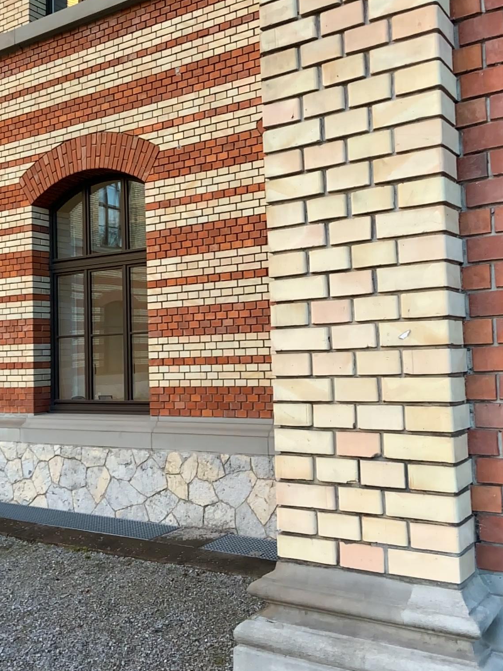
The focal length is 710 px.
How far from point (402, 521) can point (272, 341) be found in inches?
23.1

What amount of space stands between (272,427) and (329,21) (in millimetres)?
1105

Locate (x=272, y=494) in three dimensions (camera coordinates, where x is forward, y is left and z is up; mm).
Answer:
(1972, -60, -439)

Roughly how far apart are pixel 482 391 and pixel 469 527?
0.34 meters

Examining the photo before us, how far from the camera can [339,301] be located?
1839 mm

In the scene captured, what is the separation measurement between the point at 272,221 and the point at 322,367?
434mm

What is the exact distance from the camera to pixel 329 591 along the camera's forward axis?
5.93 ft

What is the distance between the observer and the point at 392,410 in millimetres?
1753

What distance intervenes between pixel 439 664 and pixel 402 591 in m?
0.18

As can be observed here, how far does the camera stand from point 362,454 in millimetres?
1797

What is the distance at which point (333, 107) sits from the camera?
72.5 inches

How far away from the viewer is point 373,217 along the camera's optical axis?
1.78 m

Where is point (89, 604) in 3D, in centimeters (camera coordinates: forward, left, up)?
(461, 103, -171)

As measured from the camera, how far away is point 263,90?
78.5 inches

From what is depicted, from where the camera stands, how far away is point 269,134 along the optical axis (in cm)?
196

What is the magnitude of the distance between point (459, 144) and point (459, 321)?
0.45m

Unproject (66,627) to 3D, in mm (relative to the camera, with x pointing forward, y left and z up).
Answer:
(4275, 1090, -1722)

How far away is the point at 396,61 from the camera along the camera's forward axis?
1.75m
